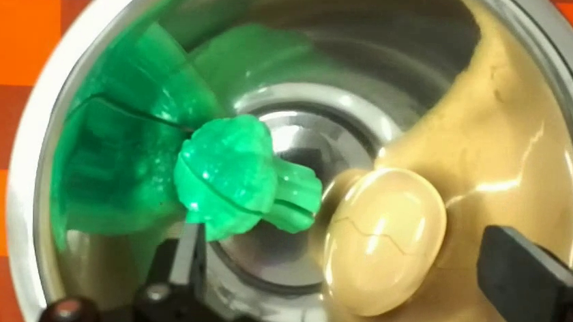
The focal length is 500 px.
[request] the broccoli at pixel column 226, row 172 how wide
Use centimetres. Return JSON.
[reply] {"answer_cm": 5.8}
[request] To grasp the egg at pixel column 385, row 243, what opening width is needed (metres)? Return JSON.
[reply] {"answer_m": 0.042}
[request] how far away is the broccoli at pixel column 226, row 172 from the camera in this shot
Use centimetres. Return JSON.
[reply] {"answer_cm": 18.6}
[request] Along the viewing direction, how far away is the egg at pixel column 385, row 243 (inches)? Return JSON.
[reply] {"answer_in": 7.6}
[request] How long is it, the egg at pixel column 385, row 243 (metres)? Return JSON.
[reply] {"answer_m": 0.060}
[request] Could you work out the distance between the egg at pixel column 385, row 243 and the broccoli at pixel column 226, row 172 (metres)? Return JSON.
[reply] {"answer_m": 0.067}
